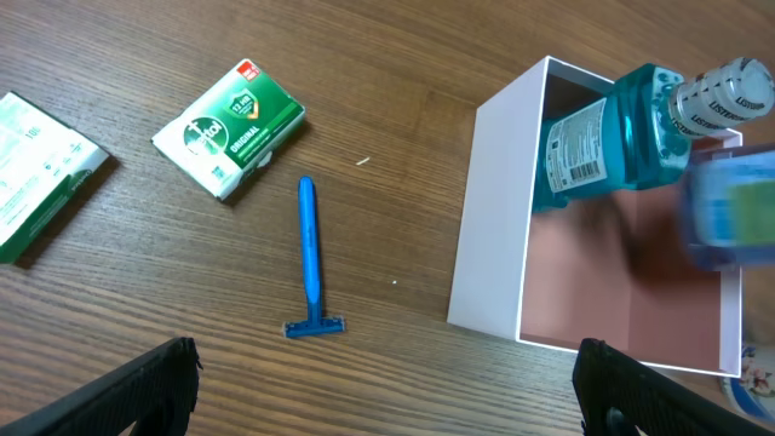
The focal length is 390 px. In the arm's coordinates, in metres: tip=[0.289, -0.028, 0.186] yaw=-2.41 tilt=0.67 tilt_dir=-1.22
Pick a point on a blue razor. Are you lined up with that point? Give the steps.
Blue razor: pixel (310, 262)
Spot straight below the gripper: (307, 307)
Error right in the image: about 0.000 m
Error up in the image: about 0.030 m
Image right, in the arm's axes = (cos(yaw), sin(yaw)) = (cos(-2.41), sin(-2.41)) = (-0.744, -0.668)
Image up, in the arm's axes = (-sin(yaw), cos(yaw)) = (0.668, -0.744)
Move = error right * image right + error up * image up = 0.000 * (-0.744, -0.668) + 0.030 * (0.668, -0.744) = (0.020, -0.022) m
Target = tip + move = (0.289, -0.028) + (0.020, -0.022) = (0.309, -0.050) m
Distance to move = sqrt(0.020^2 + (-0.022)^2) = 0.030 m
Lined up (within 0.02 m)? 0.030 >= 0.02, so no
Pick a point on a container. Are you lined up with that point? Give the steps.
Container: pixel (492, 230)
Spot straight below the gripper: (307, 307)
Error right in the image: about 0.122 m
Error up in the image: about 0.054 m
Image right, in the arm's axes = (cos(yaw), sin(yaw)) = (cos(-2.41), sin(-2.41)) = (-0.744, -0.668)
Image up, in the arm's axes = (-sin(yaw), cos(yaw)) = (0.668, -0.744)
Move = error right * image right + error up * image up = 0.122 * (-0.744, -0.668) + 0.054 * (0.668, -0.744) = (-0.055, -0.122) m
Target = tip + move = (0.289, -0.028) + (-0.055, -0.122) = (0.234, -0.150) m
Distance to move = sqrt((-0.055)^2 + (-0.122)^2) = 0.134 m
Lined up (within 0.02 m)? 0.134 >= 0.02, so no
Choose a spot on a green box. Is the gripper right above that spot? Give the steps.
Green box: pixel (230, 127)
Spot straight below the gripper: (307, 307)
Error right in the image: about -0.057 m
Error up in the image: about 0.117 m
Image right, in the arm's axes = (cos(yaw), sin(yaw)) = (cos(-2.41), sin(-2.41)) = (-0.744, -0.668)
Image up, in the arm's axes = (-sin(yaw), cos(yaw)) = (0.668, -0.744)
Move = error right * image right + error up * image up = -0.057 * (-0.744, -0.668) + 0.117 * (0.668, -0.744) = (0.121, -0.049) m
Target = tip + move = (0.289, -0.028) + (0.121, -0.049) = (0.410, -0.077) m
Distance to move = sqrt(0.121^2 + (-0.049)^2) = 0.131 m
Lined up (within 0.02 m)? 0.131 >= 0.02, so no
